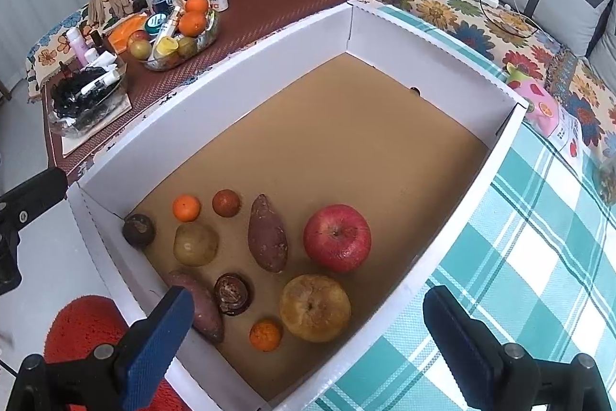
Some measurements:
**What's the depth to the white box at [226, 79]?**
31.4 cm

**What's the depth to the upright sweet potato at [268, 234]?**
27.9 cm

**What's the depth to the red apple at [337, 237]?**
26.1 cm

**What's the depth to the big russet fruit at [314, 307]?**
23.7 cm

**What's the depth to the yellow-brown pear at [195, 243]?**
27.5 cm

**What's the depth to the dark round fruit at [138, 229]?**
29.4 cm

